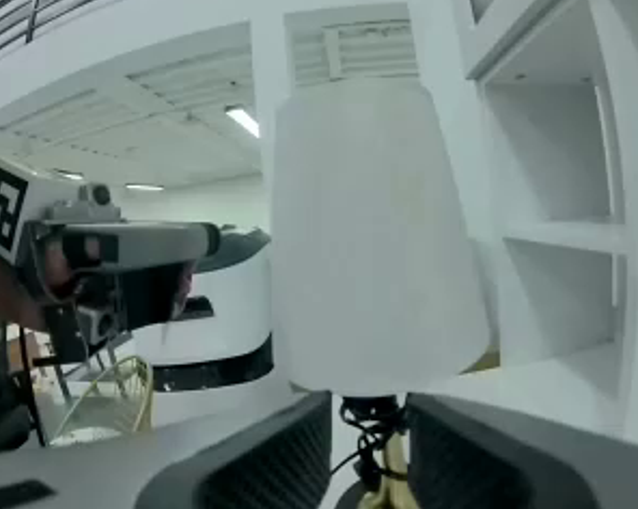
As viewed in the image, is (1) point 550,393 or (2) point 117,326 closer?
(2) point 117,326

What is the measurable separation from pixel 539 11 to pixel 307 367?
401mm

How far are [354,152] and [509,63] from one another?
0.359 meters

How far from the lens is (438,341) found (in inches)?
6.21

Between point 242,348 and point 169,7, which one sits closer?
point 242,348

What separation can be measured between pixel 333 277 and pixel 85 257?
0.579ft

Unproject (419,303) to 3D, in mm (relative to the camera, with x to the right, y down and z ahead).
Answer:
(50, 25, 158)

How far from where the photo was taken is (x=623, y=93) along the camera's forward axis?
0.177 m

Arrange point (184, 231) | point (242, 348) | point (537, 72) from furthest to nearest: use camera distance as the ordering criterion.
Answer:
point (242, 348) → point (537, 72) → point (184, 231)

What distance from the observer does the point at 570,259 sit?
43.7 cm

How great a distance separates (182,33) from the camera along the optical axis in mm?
1764

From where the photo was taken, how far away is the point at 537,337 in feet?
1.518

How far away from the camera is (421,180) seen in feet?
0.535

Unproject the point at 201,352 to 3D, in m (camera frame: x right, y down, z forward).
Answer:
(-0.381, 0.312, 1.034)

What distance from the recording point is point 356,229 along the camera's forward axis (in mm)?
160

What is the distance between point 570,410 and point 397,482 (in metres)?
0.287

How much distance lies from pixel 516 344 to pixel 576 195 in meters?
0.275

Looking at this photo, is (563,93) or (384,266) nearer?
(384,266)

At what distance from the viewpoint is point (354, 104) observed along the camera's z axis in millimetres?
161

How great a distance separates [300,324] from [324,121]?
0.360 feet

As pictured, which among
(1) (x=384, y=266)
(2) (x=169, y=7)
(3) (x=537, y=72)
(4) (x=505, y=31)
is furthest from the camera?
(2) (x=169, y=7)

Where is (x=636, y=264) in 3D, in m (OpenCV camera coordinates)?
(0.263, 0.012, 0.194)

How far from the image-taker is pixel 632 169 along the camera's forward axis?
7.34 inches
